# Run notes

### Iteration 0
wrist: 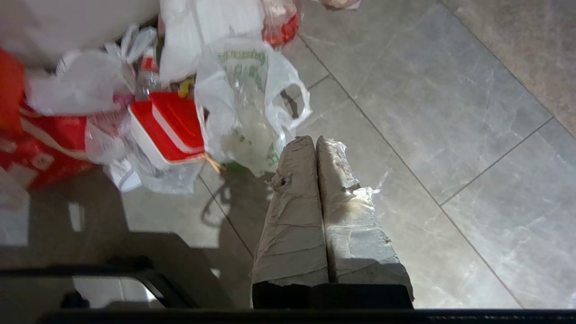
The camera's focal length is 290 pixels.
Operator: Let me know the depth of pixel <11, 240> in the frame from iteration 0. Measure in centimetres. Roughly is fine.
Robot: 67 cm
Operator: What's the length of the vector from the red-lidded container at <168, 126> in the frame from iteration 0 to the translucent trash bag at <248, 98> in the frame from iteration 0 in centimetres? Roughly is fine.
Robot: 25 cm

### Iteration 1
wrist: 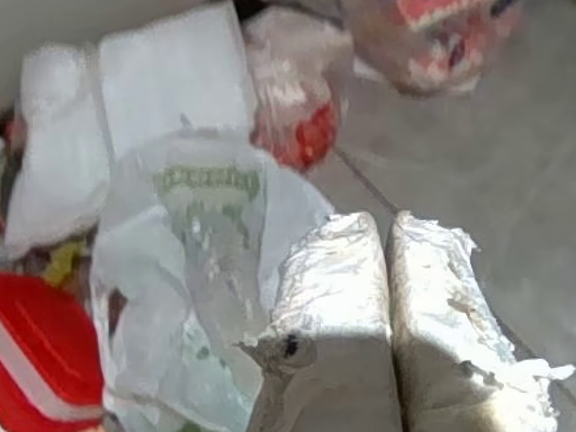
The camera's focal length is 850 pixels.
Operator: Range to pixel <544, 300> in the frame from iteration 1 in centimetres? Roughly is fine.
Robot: 83 cm
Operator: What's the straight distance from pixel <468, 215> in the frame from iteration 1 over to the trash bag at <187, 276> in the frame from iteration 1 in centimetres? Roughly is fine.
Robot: 42 cm
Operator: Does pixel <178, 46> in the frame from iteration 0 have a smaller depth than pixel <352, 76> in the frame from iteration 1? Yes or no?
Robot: yes
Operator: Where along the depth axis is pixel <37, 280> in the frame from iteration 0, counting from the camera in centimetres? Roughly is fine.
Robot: 40 cm
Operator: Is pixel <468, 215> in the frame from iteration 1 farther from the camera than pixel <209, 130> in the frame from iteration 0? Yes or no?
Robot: yes
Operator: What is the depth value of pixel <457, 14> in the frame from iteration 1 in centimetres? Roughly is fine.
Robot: 91 cm
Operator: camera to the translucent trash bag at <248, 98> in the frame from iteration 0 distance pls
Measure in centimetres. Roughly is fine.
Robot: 47 cm
